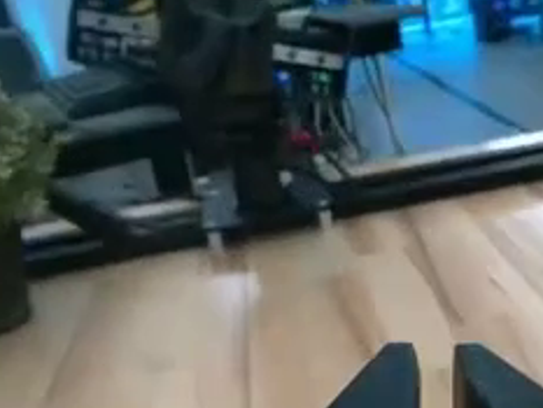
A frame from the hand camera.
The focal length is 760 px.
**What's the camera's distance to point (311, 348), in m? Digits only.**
0.509

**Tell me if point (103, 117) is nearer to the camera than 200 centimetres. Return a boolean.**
True

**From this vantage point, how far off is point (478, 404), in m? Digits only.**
0.087

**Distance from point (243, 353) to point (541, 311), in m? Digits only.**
0.206

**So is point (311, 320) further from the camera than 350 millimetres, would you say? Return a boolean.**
True

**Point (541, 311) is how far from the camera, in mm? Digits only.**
493

